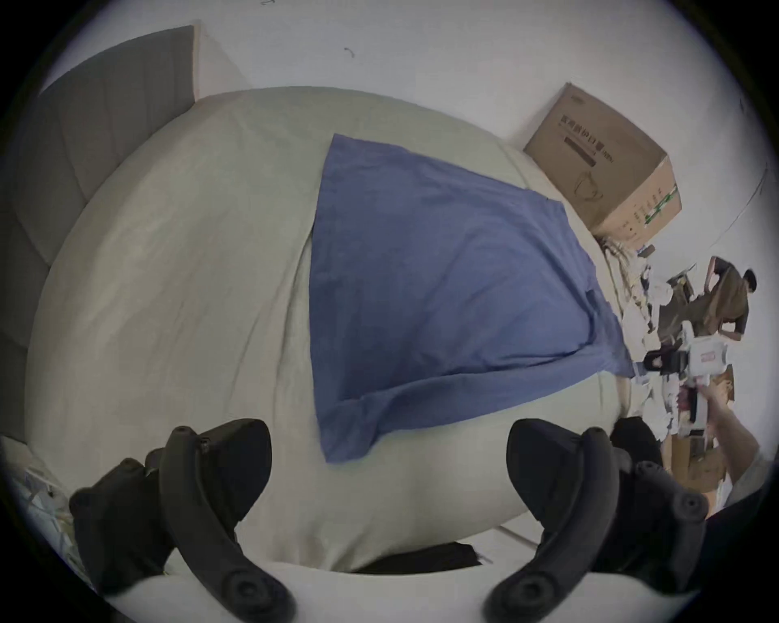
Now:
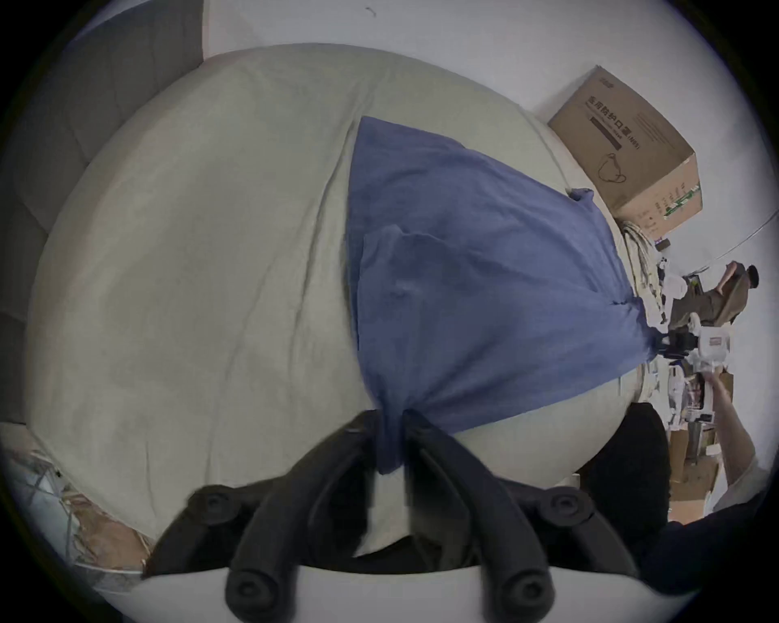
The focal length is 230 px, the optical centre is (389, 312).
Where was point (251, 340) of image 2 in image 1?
[243, 390]
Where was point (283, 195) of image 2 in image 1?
[265, 260]
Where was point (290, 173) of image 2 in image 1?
[271, 237]
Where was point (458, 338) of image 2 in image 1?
[421, 382]
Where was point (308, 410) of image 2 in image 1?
[292, 447]
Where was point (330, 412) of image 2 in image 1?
[310, 449]
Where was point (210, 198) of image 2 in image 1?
[202, 260]
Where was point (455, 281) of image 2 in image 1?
[418, 331]
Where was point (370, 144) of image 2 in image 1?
[342, 202]
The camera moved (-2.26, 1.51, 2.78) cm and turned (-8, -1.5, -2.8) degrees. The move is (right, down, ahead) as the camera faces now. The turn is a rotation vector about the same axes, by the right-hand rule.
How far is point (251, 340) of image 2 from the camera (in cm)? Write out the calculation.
In image 1: (243, 390)
Lens distortion: too large to triangulate
Depth ≈ 13.4 cm
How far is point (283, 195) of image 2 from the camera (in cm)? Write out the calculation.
In image 1: (265, 260)
Lens distortion: too large to triangulate
Depth ≈ 17.0 cm
